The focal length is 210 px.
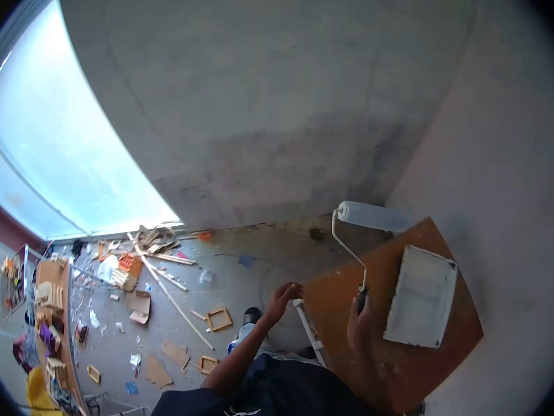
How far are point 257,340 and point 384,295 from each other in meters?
0.441

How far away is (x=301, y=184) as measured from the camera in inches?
53.63

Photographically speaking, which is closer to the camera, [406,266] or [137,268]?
[406,266]

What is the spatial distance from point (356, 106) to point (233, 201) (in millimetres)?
953

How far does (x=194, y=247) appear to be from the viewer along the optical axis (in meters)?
1.589

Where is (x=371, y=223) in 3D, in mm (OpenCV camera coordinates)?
(244, 40, 511)

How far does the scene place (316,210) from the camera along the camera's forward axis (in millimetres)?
1656

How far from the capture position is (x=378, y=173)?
4.366ft

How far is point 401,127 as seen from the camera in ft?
3.206

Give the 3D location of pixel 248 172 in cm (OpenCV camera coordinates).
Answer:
(-15.7, -20.1, 117.5)

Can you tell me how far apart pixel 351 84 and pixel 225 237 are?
1385mm

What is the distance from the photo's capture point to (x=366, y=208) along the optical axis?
0.501 m

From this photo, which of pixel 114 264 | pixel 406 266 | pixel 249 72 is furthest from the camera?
pixel 114 264

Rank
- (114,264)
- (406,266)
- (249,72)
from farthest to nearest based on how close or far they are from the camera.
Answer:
(114,264) > (249,72) > (406,266)

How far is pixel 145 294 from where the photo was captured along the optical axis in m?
1.398

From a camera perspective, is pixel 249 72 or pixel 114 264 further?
pixel 114 264

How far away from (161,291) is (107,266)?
64.9 cm

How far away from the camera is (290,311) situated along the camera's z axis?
138.5 centimetres

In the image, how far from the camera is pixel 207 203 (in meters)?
1.373

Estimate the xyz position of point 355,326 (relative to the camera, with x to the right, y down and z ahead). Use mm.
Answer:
(188, 284, 427)

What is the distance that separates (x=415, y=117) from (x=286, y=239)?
1260 millimetres

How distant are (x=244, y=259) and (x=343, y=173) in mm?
953

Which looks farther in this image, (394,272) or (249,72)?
(249,72)
